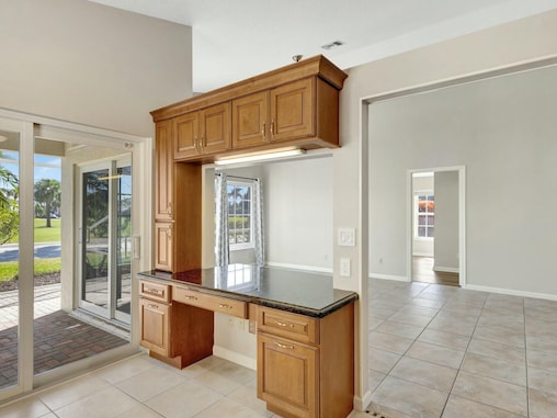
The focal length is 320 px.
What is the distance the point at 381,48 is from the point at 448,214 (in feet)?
17.0

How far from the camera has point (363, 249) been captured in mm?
2373

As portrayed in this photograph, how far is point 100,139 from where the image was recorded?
298 centimetres

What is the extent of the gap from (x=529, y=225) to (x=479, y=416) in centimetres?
422

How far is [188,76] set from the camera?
3574mm

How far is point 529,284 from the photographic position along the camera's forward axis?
5.34 meters

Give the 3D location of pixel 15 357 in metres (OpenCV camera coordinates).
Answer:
(-2.10, 1.18, 2.49)

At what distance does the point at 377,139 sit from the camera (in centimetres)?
698

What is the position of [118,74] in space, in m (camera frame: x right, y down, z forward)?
(-1.54, -1.30, 3.02)

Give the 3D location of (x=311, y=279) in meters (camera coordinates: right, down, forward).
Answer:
(0.30, 0.63, 2.86)

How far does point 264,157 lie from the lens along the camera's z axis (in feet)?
9.16

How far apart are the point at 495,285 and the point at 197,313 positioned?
523cm

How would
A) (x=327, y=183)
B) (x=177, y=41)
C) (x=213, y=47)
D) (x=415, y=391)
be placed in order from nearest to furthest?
(x=415, y=391), (x=177, y=41), (x=213, y=47), (x=327, y=183)

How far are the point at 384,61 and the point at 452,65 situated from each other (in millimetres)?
451

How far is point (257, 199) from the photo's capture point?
8.02 meters

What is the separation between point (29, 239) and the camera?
2.54 m

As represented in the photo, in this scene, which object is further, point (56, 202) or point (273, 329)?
point (56, 202)

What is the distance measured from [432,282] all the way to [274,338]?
537cm

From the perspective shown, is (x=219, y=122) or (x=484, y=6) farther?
(x=484, y=6)

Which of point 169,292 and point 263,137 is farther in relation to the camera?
point 169,292

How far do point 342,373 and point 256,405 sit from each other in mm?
726

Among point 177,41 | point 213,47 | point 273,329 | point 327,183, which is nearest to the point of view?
point 273,329

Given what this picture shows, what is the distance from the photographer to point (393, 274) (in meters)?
6.77
